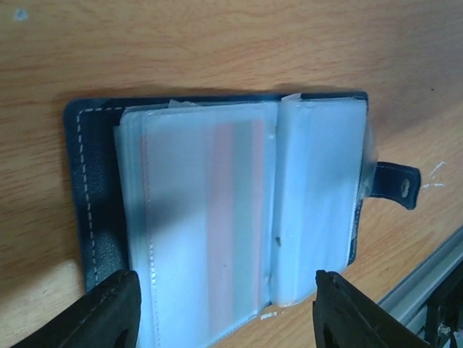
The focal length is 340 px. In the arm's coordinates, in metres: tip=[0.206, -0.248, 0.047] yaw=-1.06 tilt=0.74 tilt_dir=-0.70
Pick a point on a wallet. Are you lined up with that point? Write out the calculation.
Wallet: pixel (222, 197)
Spot straight below the gripper: (171, 253)
Offset right in the picture ≈ 0.023 m
Offset up in the picture ≈ 0.016 m
Picture right, in the arm's axes = (cos(yaw), sin(yaw)) = (cos(-1.06), sin(-1.06)) = (0.489, -0.872)
Picture up, in the arm's axes = (-sin(yaw), cos(yaw)) = (0.872, 0.489)
Move = offset right × picture right + offset up × picture up = 0.023 × (0.489, -0.872) + 0.016 × (0.872, 0.489) = (0.025, -0.012) m
Goal = tip + move = (0.206, -0.248) + (0.025, -0.012) = (0.231, -0.260) m
Distance to move = √(0.025² + (-0.012)²) = 0.028 m
Lined up (within 0.02 m)? 0.028 ≥ 0.02, so no
